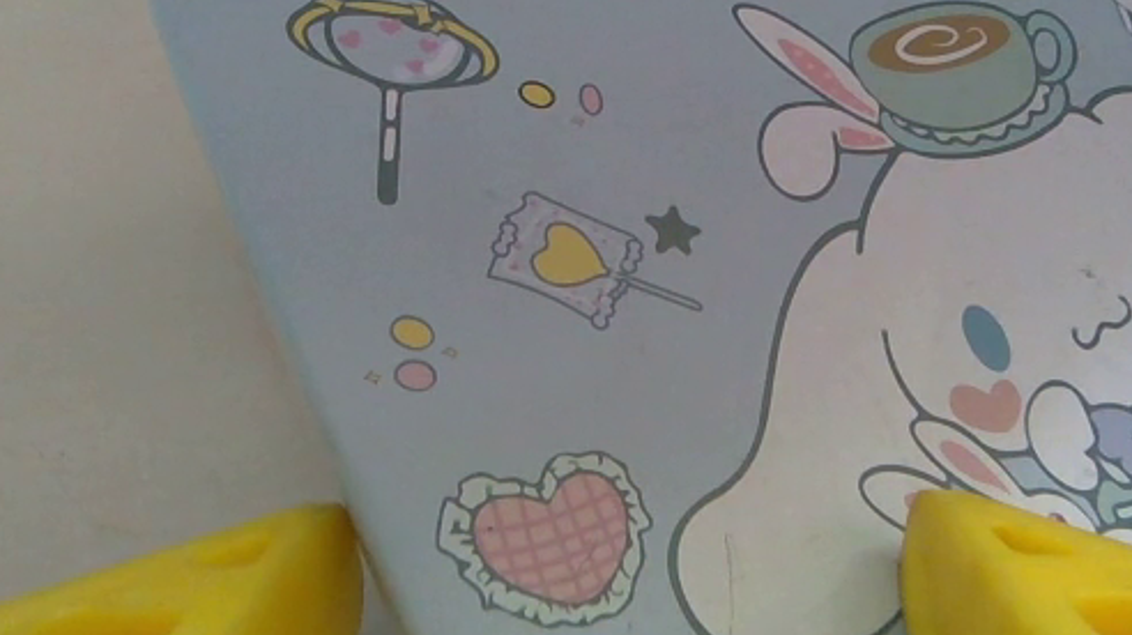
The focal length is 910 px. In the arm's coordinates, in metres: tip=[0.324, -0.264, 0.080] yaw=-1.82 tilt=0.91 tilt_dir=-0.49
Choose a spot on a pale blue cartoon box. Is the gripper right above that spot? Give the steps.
Pale blue cartoon box: at (684, 123)
Going straight down, the gripper lands at: (628, 549)
Error right in the image ≈ 0.004 m
Error up in the image ≈ 0.045 m
Image right, in the arm's axes = (cos(yaw), sin(yaw)) = (cos(-1.82), sin(-1.82)) = (-0.247, -0.969)
Image up, in the arm's axes = (-sin(yaw), cos(yaw)) = (0.969, -0.247)
Move = error right × image right + error up × image up = 0.004 × (-0.247, -0.969) + 0.045 × (0.969, -0.247) = (0.043, -0.015) m
New position = tip + move = (0.324, -0.264) + (0.043, -0.015) = (0.367, -0.279) m
Length of the move = √(0.043² + (-0.015)²) = 0.046 m
Lined up (within 0.02 m)? 0.046 ≥ 0.02, so no
